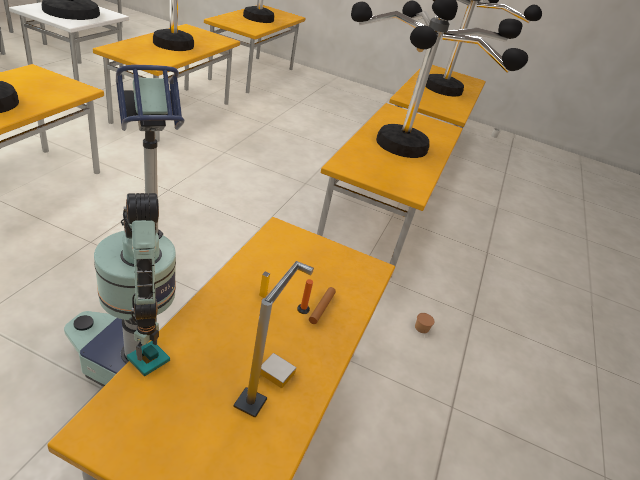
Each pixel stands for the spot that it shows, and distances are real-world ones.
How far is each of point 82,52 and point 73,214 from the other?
360.7cm

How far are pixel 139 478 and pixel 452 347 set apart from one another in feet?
7.583

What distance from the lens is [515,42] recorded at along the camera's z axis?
6.290 m

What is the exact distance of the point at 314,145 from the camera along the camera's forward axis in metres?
5.430

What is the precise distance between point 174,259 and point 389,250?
2.283 metres

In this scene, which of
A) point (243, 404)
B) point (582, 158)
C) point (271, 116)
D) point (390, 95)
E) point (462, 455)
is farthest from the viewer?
point (390, 95)

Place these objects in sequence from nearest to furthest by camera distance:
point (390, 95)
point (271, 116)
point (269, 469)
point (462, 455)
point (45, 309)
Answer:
point (269, 469) < point (462, 455) < point (45, 309) < point (271, 116) < point (390, 95)

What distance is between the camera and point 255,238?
2715 millimetres

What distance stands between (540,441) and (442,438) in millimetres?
614

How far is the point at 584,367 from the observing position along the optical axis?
3445 millimetres

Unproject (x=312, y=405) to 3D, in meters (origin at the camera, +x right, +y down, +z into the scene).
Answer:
(-0.030, 0.652, 1.938)

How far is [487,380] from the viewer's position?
318.7 centimetres

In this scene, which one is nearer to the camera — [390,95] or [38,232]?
[38,232]

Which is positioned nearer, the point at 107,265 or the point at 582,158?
the point at 107,265

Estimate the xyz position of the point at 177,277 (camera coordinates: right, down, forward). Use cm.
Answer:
(-98.9, 26.0, 341.5)

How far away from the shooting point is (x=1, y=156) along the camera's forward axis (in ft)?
13.703

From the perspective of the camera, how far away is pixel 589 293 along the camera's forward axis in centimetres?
416.0

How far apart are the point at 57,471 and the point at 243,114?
430.0cm

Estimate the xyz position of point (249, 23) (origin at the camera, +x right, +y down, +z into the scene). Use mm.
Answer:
(-878, -2695, 6121)

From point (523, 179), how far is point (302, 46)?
12.547 feet

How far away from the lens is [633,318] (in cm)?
399.6

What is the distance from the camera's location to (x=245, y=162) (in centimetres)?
485.3

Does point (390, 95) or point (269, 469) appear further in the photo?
point (390, 95)
